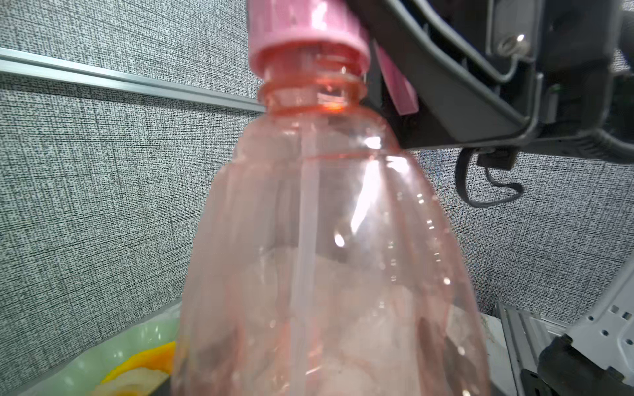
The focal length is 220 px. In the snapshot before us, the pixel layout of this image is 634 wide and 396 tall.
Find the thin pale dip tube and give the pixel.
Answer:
[306,222]

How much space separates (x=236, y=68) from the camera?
0.608 metres

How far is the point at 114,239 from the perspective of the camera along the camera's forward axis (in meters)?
0.446

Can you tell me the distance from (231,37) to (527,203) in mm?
835

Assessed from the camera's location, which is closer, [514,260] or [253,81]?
[514,260]

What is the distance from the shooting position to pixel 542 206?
0.511 meters

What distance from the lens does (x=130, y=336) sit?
1.244 ft

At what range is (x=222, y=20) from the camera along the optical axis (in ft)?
1.798

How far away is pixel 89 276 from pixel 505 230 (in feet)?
3.027

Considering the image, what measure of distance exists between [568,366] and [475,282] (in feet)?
1.178

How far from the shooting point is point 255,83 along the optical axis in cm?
67.1

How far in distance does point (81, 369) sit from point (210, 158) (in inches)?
17.22

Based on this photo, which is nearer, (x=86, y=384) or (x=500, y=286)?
(x=86, y=384)

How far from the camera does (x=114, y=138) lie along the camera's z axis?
0.418 m

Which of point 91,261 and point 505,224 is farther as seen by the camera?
point 505,224

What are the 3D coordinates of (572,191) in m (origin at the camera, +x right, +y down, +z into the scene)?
(0.551, -0.019, 0.482)

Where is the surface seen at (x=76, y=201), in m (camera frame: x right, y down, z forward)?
(-0.436, 0.001, 0.390)

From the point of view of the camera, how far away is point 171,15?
456mm
